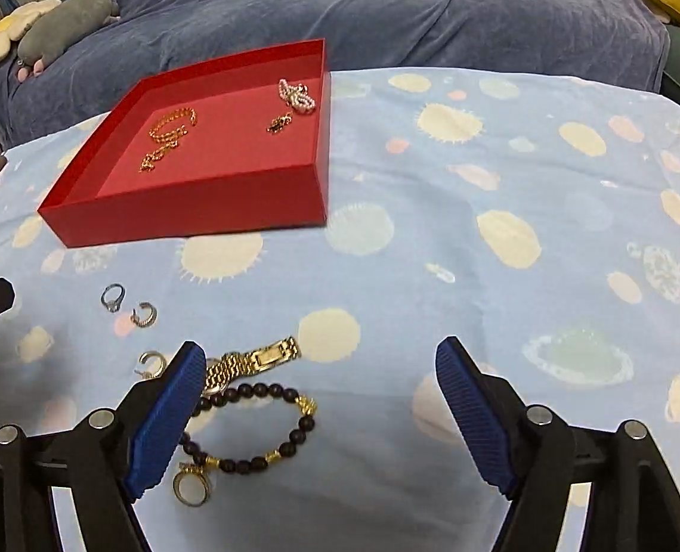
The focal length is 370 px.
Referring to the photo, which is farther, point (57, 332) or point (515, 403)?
point (57, 332)

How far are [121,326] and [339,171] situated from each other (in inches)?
7.71

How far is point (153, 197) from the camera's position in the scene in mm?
216

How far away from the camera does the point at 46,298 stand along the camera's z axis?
23.0cm

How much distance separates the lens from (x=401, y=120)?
1.022 ft

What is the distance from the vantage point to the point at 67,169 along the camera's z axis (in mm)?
256

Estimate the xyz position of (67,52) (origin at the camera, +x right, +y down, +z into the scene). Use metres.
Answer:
(-0.873, -0.701, 0.770)

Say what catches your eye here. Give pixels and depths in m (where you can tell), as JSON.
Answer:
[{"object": "small gold charm", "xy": [280, 122], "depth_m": 0.319}, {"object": "gold watch", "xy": [253, 360], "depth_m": 0.190}, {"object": "silver ring", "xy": [113, 298]}, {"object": "red tray", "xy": [199, 208], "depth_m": 0.228}, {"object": "gold chain", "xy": [167, 137]}, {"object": "gold ring", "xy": [191, 487]}]

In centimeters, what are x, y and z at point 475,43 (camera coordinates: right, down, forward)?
(31.2, -50.7, 65.9)

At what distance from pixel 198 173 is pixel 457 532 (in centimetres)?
31.8

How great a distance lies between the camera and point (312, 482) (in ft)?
0.50

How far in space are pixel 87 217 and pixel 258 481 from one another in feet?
0.73

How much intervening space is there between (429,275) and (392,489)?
0.12 meters

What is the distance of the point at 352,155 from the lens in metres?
0.29

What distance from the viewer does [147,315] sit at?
0.21 m

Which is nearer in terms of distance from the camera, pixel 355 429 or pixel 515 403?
pixel 515 403

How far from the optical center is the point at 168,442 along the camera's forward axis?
79mm

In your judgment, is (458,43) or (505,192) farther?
(458,43)
